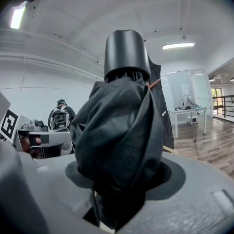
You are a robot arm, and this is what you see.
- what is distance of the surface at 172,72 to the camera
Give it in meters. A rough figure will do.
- 2.33 meters
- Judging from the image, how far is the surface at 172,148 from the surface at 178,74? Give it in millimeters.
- 3726 millimeters
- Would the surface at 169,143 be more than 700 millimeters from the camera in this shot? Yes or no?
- No
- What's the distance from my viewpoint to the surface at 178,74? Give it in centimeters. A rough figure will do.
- 220 centimeters
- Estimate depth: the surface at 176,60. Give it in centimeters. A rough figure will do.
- 206 centimeters
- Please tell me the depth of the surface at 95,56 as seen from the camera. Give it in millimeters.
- 2584 millimeters
